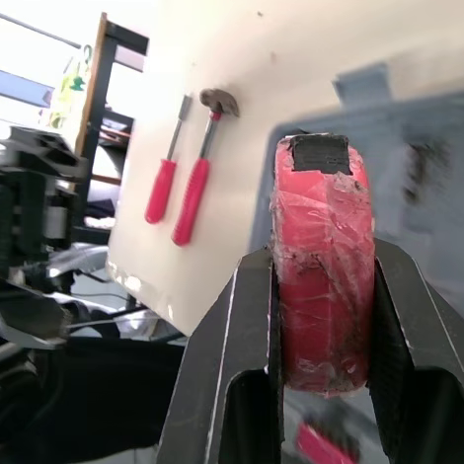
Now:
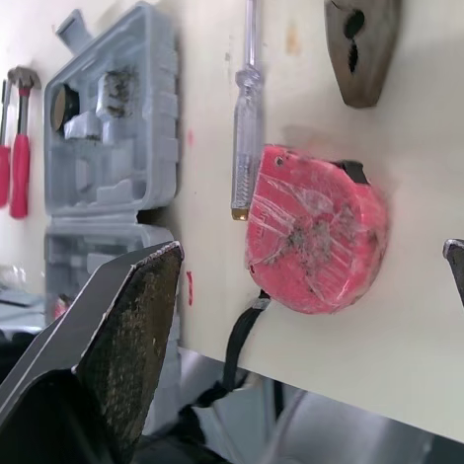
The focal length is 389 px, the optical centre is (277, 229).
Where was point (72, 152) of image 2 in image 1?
hidden
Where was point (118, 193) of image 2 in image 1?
hidden
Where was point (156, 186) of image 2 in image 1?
out of view
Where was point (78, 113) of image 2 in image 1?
hidden
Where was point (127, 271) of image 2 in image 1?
on the gripper
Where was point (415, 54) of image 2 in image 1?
out of view
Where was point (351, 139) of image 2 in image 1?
out of view
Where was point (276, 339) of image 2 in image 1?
out of view
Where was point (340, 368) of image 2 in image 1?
out of view
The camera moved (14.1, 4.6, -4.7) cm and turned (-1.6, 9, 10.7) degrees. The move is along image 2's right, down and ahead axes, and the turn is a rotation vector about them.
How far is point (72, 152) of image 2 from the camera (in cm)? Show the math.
Same point in image 1: hidden, so can't triangulate
Depth ≈ 33.2 cm
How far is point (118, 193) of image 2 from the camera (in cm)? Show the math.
Same point in image 1: hidden, so can't triangulate
Depth ≈ 24.4 cm
